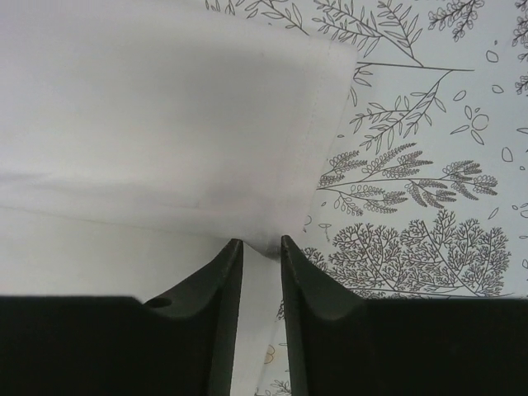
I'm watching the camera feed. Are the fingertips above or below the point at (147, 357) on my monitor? Above.
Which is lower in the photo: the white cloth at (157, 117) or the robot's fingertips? The robot's fingertips.
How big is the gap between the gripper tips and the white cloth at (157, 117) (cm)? 7.4cm.
